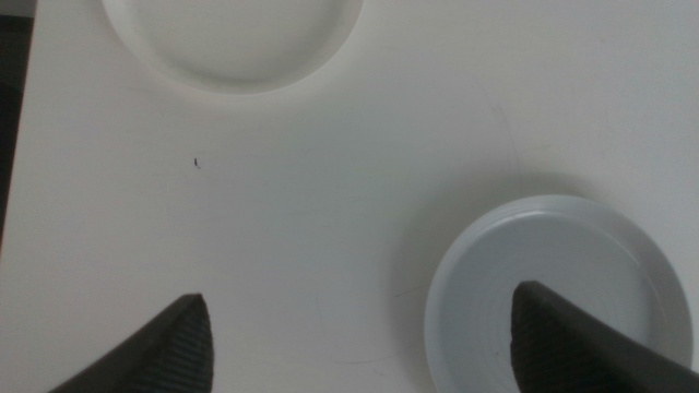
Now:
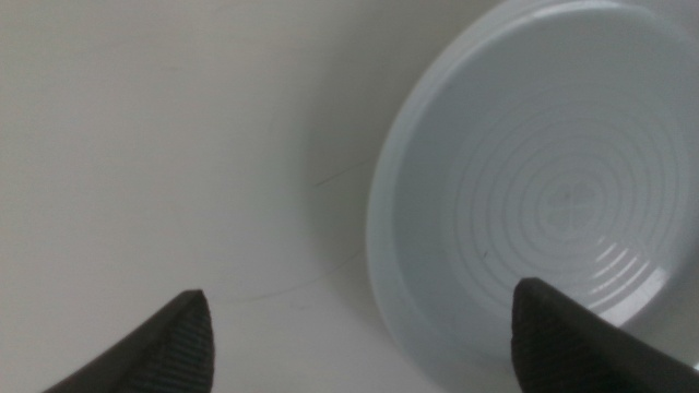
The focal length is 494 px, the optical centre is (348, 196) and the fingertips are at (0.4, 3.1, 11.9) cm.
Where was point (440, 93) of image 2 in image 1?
[465, 252]
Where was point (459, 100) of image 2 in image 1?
[476, 257]
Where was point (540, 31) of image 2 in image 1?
[521, 224]
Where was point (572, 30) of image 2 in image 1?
[537, 223]
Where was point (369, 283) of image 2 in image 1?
[425, 363]
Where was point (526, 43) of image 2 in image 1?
[512, 229]
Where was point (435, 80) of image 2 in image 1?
[462, 244]
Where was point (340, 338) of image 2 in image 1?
out of view
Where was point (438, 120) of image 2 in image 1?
[464, 267]
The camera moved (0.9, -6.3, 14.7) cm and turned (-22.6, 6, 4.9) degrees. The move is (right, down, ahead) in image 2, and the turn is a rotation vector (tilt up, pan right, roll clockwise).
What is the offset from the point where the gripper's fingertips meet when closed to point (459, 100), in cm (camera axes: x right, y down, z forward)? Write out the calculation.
Match in image 1: (476, 257)
Lens distortion: small
Without the rotation = (476, 257) rotated by (22.6, -6, -4.9) degrees = (421, 50)
Disparity in y = 50 - 100 = -50 px
Pixels from centre = 50 - 196 = -146 px
Depth = (focal length * move down - pixels from centre * move ahead) / disparity = (494 * (-6.3) - (-146) * 14.7) / (-50) = (-3112.2 - (-2146.2)) / (-50) = -966 / (-50) = 19.3 cm
Right of the camera = (x - centre x) * depth / focal length = (459 - 348) * 19.3 / 494 = 4.3 cm
Down from the camera = (y - centre y) * depth / focal length = (100 - 196) * 19.3 / 494 = -3.8 cm
Offset = (right, down, depth) - fingertips = (4.3, -3.8, 19.3) - (0.4, 3.1, 11.9) = (3.9, -6.9, 7.4) cm
Is that point where the fingertips would close? no
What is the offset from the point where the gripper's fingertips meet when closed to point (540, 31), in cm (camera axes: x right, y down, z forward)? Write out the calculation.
Match in image 1: (521, 224)
Lens distortion: small
Without the rotation = (521, 224) rotated by (22.6, -6, -4.9) degrees = (466, 11)
Disparity in x = 466 - 540 = -74 px
Pixels from centre = 466 - 348 = 118 px
Depth = (focal length * move right - pixels from centre * move ahead) / disparity = (494 * 0.9 - 118 * 14.7) / (-74) = (444.6 - 1734.6) / (-74) = -1290 / (-74) = 17.4 cm
Right of the camera = (x - centre x) * depth / focal length = (540 - 348) * 17.4 / 494 = 6.8 cm
Down from the camera = (y - centre y) * depth / focal length = (31 - 196) * 17.4 / 494 = -5.8 cm
Offset = (right, down, depth) - fingertips = (6.8, -5.8, 17.4) - (0.4, 3.1, 11.9) = (6.4, -8.9, 5.5) cm
Is that point where the fingertips would close? no
